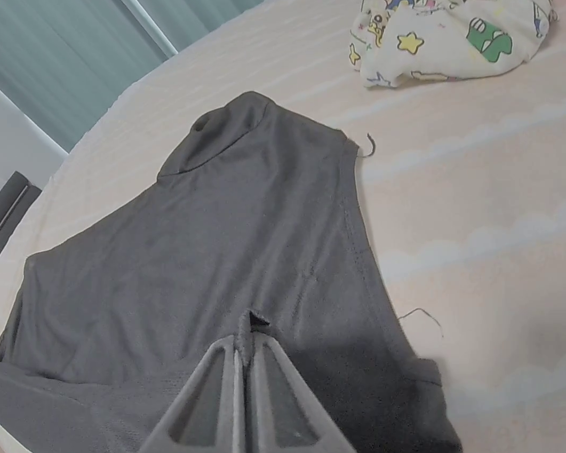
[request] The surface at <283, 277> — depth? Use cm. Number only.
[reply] 18.6
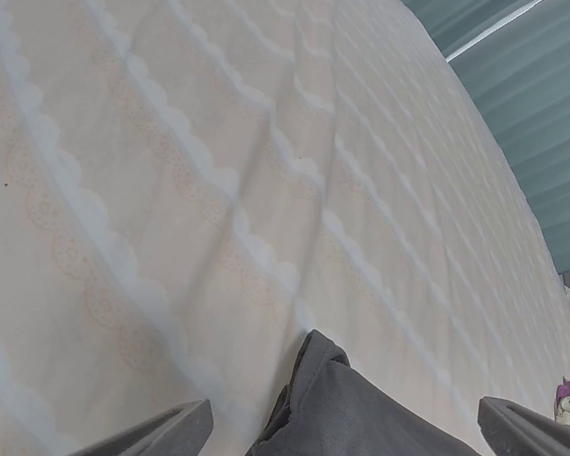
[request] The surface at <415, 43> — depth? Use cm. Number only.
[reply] 72.8
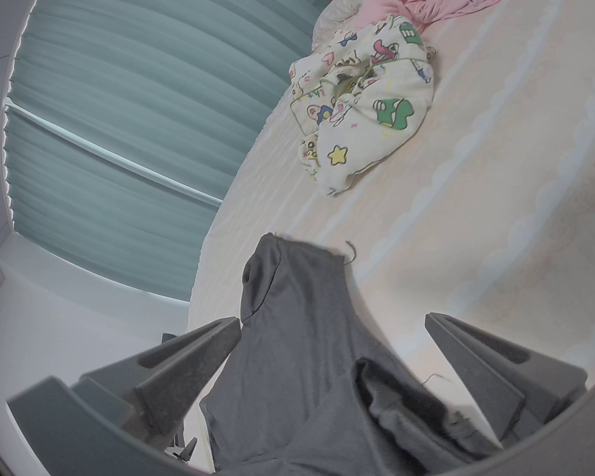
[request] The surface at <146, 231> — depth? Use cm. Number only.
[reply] 170.5
